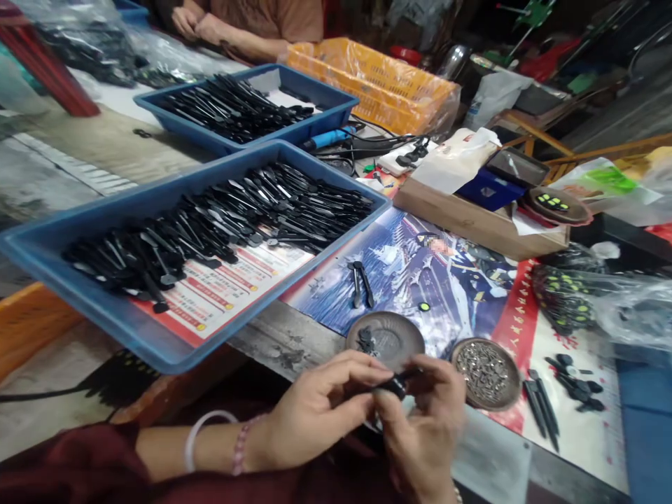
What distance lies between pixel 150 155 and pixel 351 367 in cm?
61.0

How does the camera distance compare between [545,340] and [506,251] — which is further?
[506,251]

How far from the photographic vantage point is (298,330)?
31.9cm

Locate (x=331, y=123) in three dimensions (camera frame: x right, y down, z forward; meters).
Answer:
(-0.012, -0.444, 0.579)

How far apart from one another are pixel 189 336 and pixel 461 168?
1.684 ft

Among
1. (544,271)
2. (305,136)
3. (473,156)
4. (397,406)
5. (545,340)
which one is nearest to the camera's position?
(397,406)

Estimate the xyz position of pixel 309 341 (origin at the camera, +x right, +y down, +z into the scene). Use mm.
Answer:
(-37, 169, 314)

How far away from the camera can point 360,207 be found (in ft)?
1.374

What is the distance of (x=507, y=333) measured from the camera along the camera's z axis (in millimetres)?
385

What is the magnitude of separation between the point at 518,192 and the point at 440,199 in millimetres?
122

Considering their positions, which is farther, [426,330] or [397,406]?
[426,330]

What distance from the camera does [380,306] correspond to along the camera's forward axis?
0.363 metres

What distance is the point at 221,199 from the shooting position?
38.5 centimetres

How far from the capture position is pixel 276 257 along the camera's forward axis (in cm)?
37.5

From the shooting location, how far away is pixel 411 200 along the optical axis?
0.471 meters

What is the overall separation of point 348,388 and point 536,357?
0.375 meters

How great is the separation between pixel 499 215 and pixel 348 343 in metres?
0.405

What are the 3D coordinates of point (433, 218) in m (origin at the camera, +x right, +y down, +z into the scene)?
(0.219, -0.099, 0.490)

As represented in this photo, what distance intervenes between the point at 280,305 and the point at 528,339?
442 mm

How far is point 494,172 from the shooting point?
370 mm

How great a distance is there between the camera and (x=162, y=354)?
8.73 inches

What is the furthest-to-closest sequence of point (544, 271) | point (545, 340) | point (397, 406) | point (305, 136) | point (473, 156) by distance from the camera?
1. point (305, 136)
2. point (544, 271)
3. point (545, 340)
4. point (473, 156)
5. point (397, 406)

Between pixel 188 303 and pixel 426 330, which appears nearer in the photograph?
pixel 188 303
